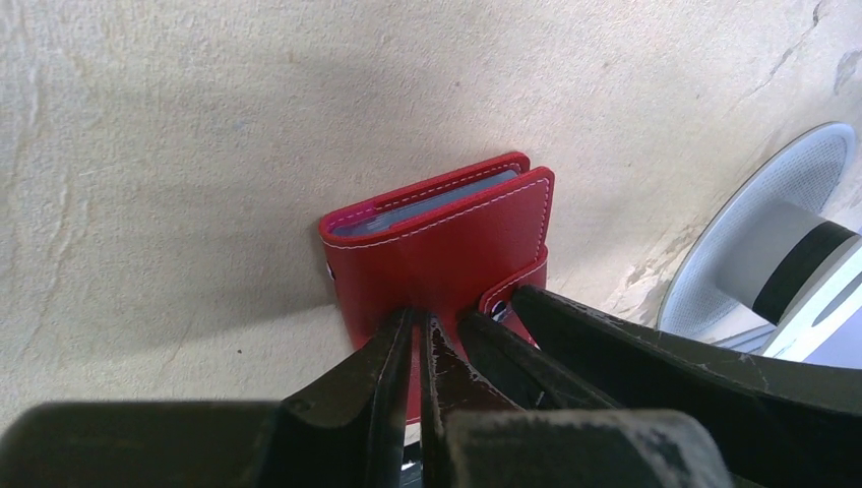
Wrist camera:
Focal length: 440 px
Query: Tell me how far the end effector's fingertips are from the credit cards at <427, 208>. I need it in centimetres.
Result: 4 cm
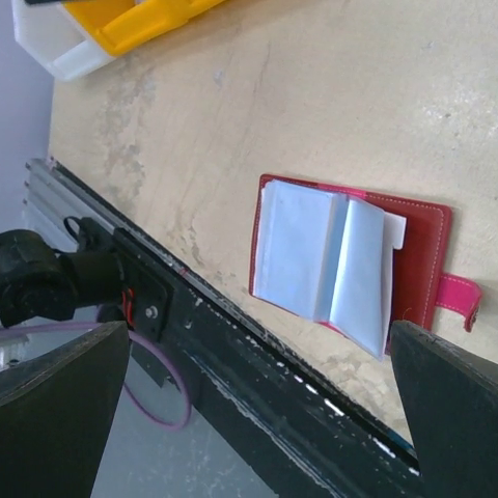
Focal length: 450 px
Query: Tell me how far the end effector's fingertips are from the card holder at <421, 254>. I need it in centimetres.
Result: 16 cm
